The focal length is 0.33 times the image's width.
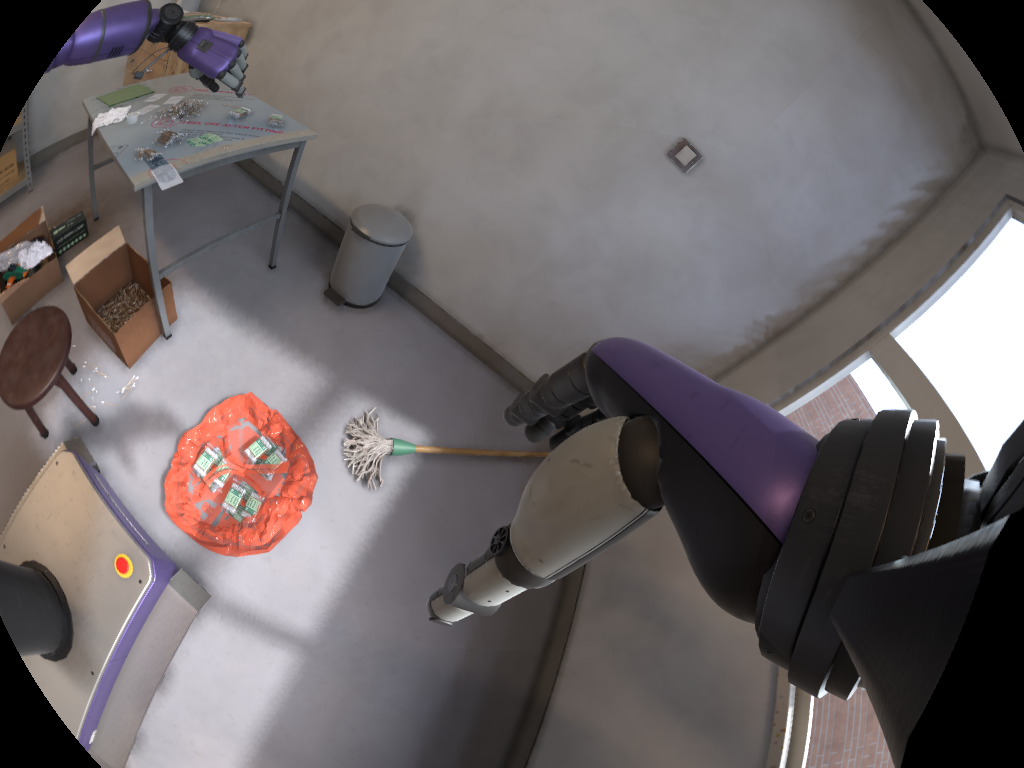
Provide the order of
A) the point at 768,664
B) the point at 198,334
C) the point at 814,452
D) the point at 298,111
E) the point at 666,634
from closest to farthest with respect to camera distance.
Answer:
the point at 814,452
the point at 768,664
the point at 666,634
the point at 198,334
the point at 298,111

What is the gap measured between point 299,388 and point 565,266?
40.20 inches

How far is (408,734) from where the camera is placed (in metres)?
0.558

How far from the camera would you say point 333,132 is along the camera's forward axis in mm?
1027

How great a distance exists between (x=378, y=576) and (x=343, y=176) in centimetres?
154.0

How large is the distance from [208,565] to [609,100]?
1750 mm

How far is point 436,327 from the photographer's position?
1500mm

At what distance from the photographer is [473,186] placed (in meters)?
1.075

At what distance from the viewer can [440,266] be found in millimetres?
1323

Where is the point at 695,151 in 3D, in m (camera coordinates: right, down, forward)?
(0.570, -0.722, 0.769)

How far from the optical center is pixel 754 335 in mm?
1071

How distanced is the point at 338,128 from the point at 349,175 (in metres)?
0.232

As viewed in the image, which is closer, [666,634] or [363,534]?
[666,634]

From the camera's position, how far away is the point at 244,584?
0.576 m

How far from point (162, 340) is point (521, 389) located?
1516 millimetres

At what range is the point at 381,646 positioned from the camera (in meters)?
0.701

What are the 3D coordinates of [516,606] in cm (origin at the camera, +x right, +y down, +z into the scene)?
(1.6, 77.6, 100.7)

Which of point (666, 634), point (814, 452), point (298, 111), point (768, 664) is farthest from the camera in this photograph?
point (298, 111)

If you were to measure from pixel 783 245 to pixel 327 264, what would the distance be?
1.818m

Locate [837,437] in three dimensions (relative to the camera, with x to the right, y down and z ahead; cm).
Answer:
(9.1, 1.5, 6.2)

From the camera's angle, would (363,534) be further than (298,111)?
No

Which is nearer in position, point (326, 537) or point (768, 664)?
point (768, 664)

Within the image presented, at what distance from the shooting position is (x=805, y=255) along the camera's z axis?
32.08 inches
